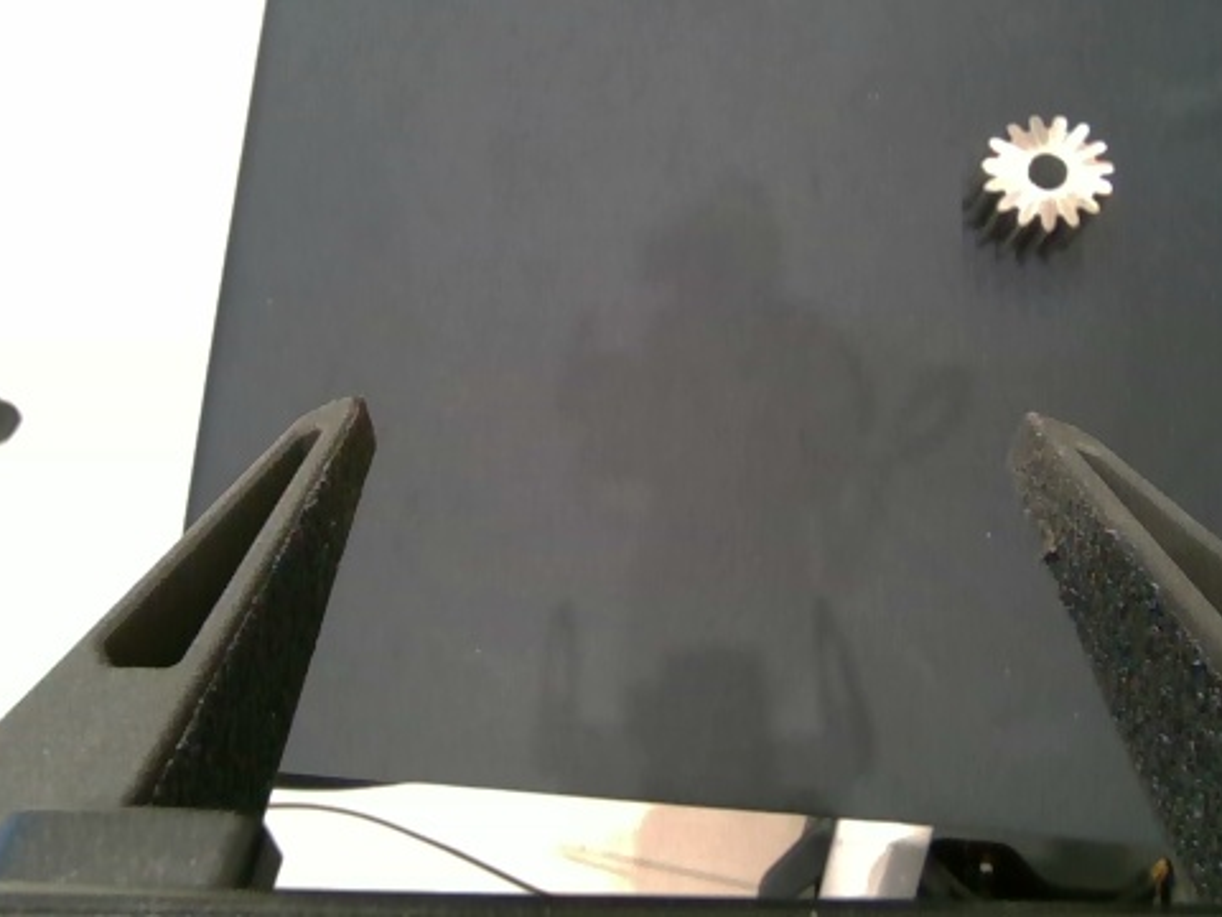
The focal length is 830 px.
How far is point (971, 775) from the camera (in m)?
0.323
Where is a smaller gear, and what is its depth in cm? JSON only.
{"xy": [1045, 174], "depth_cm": 34.2}
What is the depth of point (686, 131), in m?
0.389
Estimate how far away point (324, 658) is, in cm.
36.1
